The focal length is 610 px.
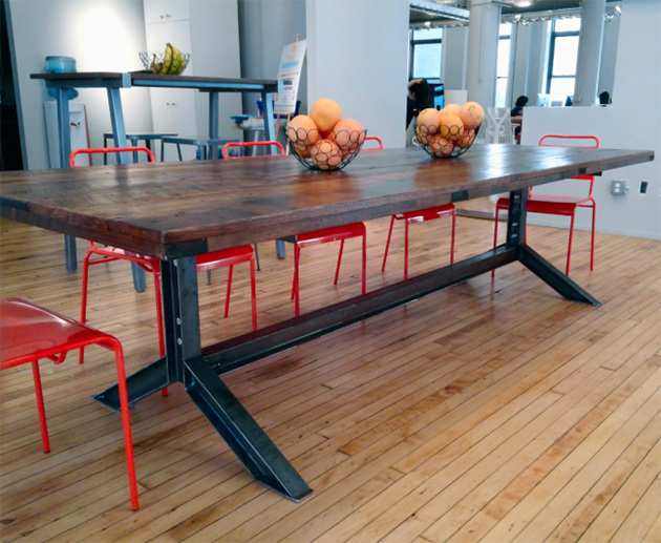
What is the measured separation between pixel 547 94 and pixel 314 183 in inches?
623

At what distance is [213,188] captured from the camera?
1.59 meters

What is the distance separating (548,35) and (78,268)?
14789 mm

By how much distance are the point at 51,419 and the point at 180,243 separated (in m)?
1.19

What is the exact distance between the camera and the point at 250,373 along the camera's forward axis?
229 centimetres

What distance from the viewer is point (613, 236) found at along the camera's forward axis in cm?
470

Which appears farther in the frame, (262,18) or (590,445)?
(262,18)

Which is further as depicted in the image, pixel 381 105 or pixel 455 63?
pixel 455 63

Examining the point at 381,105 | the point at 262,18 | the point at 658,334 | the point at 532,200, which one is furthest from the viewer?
the point at 262,18

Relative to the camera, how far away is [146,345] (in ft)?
8.32

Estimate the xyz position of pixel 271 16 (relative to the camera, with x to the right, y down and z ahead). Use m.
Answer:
(-0.69, -2.98, 7.10)

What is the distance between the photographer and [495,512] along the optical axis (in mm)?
1475

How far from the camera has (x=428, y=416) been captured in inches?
76.8

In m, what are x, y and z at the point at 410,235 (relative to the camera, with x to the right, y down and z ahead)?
(0.63, -0.28, 4.79)

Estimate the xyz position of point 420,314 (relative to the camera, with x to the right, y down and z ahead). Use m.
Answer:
(0.43, 0.21, 2.94)

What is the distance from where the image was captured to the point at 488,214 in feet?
17.7

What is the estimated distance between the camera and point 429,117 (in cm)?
238

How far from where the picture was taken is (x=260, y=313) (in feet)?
9.58

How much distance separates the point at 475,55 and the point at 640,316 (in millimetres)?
9867

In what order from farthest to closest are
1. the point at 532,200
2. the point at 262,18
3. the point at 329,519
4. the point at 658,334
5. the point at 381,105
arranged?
the point at 262,18
the point at 381,105
the point at 532,200
the point at 658,334
the point at 329,519

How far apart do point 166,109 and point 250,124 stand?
1.93m

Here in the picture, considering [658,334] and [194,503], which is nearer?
[194,503]

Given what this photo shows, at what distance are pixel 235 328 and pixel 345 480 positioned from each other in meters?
1.25
